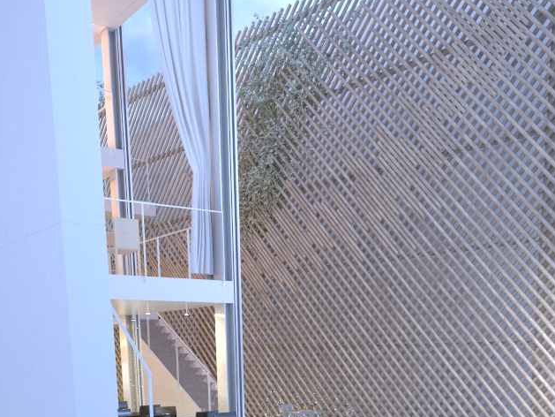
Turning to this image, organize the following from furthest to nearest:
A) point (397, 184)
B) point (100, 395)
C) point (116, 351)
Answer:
point (116, 351) > point (397, 184) > point (100, 395)

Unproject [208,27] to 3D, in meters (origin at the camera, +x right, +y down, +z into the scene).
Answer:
(-0.50, -1.20, 6.25)

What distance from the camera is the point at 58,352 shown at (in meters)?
3.28

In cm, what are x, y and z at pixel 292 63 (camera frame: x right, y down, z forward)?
(15, -128, 820)

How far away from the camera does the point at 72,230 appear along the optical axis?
3.26m

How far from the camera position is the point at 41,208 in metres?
3.45

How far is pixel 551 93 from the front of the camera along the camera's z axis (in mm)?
6064

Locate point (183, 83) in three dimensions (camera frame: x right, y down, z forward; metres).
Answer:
(-0.67, -0.82, 6.08)

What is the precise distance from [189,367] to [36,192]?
5760 mm

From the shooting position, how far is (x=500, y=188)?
6.24m

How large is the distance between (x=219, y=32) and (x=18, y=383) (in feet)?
11.0

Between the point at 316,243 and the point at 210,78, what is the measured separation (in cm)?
212

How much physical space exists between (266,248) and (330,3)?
7.40 feet

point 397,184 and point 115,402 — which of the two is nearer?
point 115,402

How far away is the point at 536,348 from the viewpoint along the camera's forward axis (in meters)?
5.78

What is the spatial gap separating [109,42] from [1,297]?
4271mm

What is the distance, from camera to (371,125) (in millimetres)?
7358

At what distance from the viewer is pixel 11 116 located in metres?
3.77

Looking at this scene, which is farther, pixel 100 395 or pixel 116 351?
pixel 116 351

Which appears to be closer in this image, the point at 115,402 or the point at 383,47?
the point at 115,402

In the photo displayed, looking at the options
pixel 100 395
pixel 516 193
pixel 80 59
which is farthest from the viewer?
pixel 516 193

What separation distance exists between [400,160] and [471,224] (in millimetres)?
946

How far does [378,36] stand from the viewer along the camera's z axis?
292 inches
